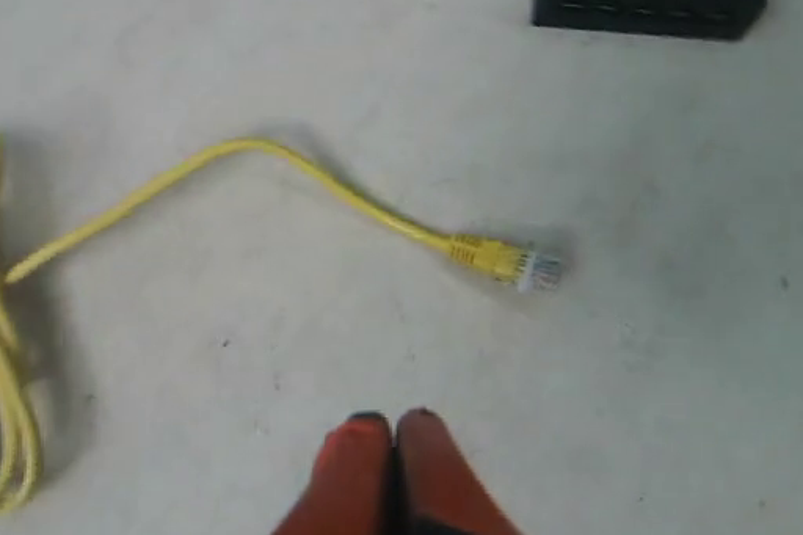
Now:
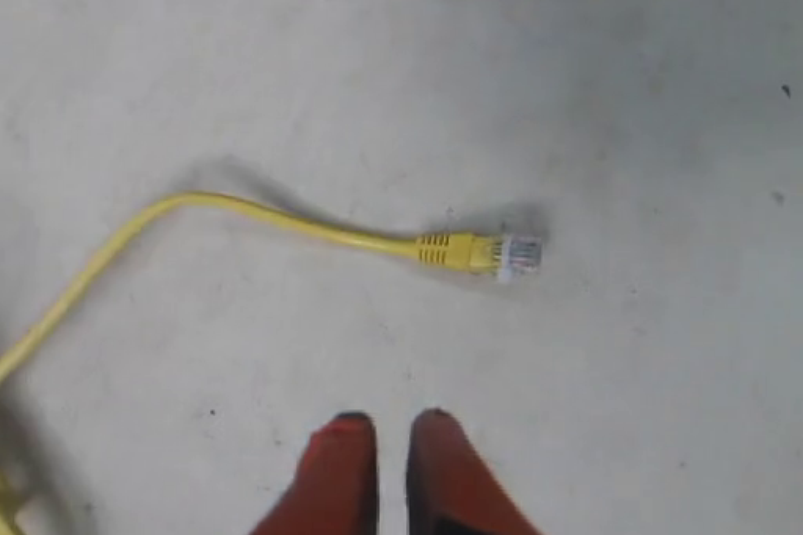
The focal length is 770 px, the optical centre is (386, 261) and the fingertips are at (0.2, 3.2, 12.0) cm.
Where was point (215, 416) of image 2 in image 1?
[227, 348]
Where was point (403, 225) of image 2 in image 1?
[441, 222]
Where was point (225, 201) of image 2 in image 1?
[289, 156]
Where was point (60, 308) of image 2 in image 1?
[114, 214]
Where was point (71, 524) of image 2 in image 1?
[69, 410]
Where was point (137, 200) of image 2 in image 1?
[210, 138]
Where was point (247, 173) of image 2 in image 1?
[315, 141]
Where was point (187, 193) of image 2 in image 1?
[257, 140]
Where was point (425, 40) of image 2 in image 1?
[504, 67]
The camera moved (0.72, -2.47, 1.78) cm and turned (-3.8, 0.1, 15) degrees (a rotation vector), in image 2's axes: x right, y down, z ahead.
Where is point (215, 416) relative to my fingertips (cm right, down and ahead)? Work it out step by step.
Match in image 1: (227, 348)
Lens distortion: small
With the camera's turn undone = (227, 348) rotated by (3.8, -0.1, -15) degrees = (248, 335)
Disparity in y = 335 - 416 = -81 px
Pixels from centre = 335 - 261 = 74 px
Depth = (focal length * move down - pixels from centre * move ahead) / disparity = (770 * (-2.47) - 74 * 1.78) / (-81) = (-1901.9 - 131.72) / (-81) = -2033.62 / (-81) = 25.1 cm
Right of the camera = (x - centre x) * depth / focal length = (215 - 386) * 25.1 / 770 = -5.6 cm
Down from the camera = (y - centre y) * depth / focal length = (416 - 261) * 25.1 / 770 = 5.1 cm
Offset = (right, down, depth) - fingertips = (-5.6, 5.1, 25.1) - (0.2, 3.2, 12.0) = (-5.8, 1.9, 13.1) cm
Between the fingers? no
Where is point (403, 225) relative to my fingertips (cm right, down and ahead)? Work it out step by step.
Match in image 1: (441, 222)
Lens distortion: small
With the camera's turn undone = (441, 222) rotated by (3.8, -0.1, -15) degrees = (421, 158)
Disparity in y = 158 - 225 = -67 px
Pixels from centre = 158 - 261 = -103 px
Depth = (focal length * move down - pixels from centre * move ahead) / disparity = (770 * (-2.47) - (-103) * 1.78) / (-67) = (-1901.9 - (-183.34)) / (-67) = -1718.56 / (-67) = 25.7 cm
Right of the camera = (x - centre x) * depth / focal length = (403 - 386) * 25.7 / 770 = 0.6 cm
Down from the camera = (y - centre y) * depth / focal length = (225 - 261) * 25.7 / 770 = -1.2 cm
Offset = (right, down, depth) - fingertips = (0.6, -1.2, 25.7) - (0.2, 3.2, 12.0) = (0.4, -4.4, 13.7) cm
Between the fingers? no
